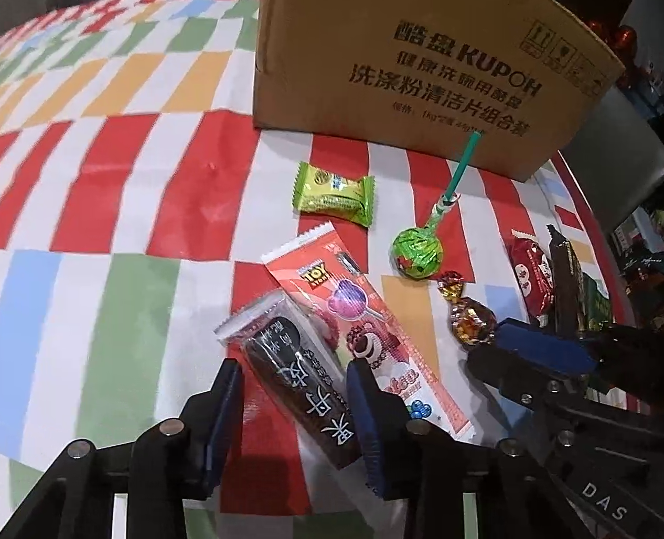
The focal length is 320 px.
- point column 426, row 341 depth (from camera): 150 mm
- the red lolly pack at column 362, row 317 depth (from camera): 135 mm
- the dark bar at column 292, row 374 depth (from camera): 113 mm
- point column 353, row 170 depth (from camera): 190 mm
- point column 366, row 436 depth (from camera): 86 mm
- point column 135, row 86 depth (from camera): 193 mm
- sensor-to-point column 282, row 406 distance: 120 mm
